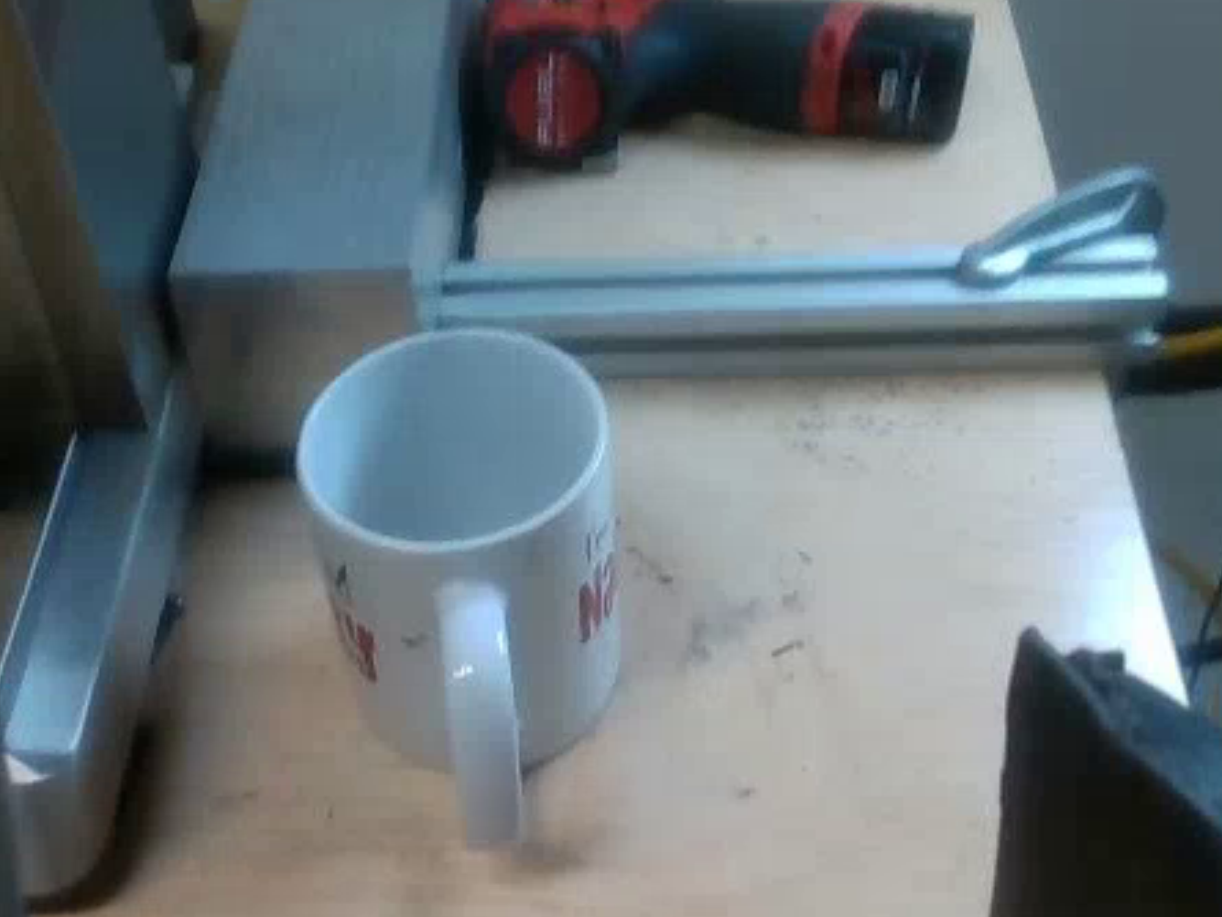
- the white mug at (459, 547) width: 7.5 centimeters
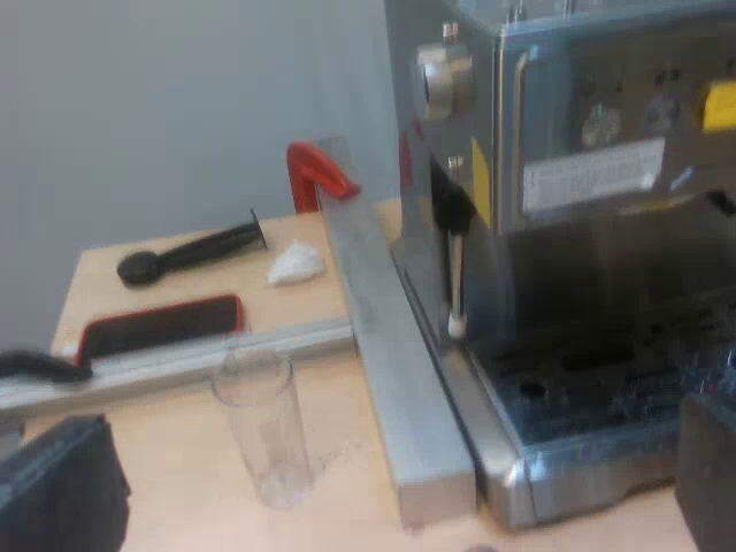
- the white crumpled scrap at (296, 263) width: 4.9 centimeters
